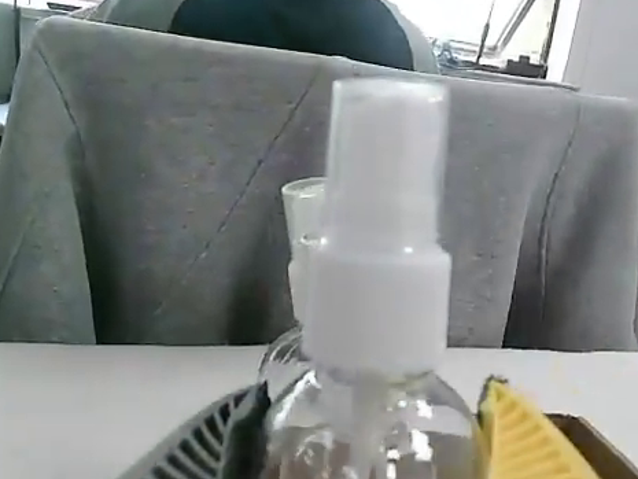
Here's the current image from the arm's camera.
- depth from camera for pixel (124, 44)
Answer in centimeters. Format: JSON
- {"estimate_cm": 39.7}
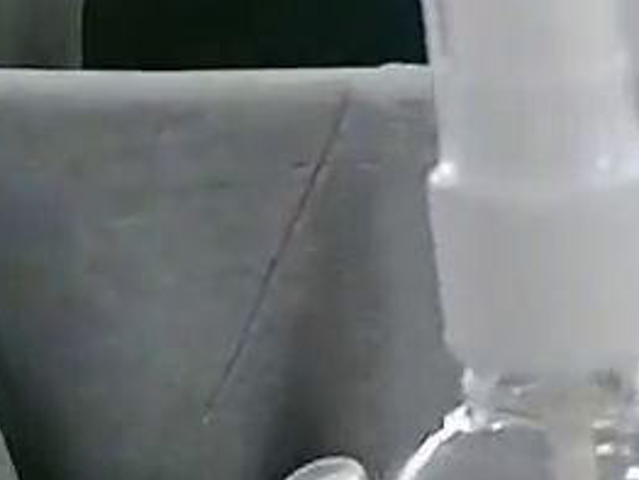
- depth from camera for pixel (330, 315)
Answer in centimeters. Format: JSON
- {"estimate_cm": 45.0}
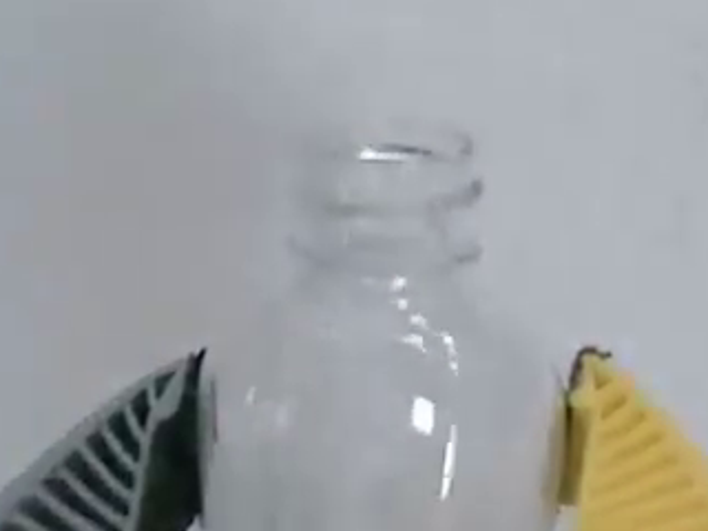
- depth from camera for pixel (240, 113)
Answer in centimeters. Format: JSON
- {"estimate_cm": 28.6}
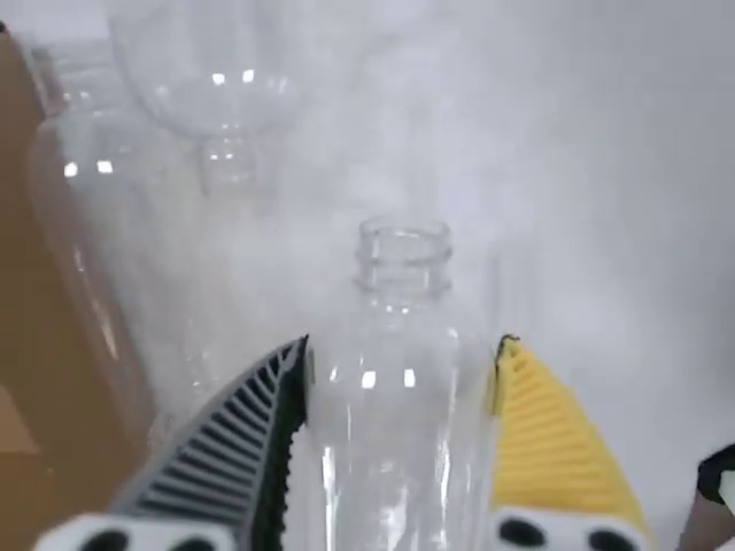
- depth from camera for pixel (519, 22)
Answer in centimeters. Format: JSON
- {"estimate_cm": 14.0}
